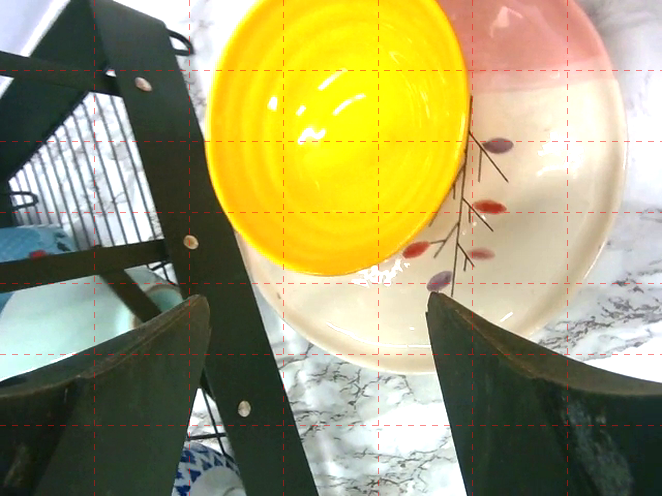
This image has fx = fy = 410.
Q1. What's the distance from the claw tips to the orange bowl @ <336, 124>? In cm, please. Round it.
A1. 10 cm

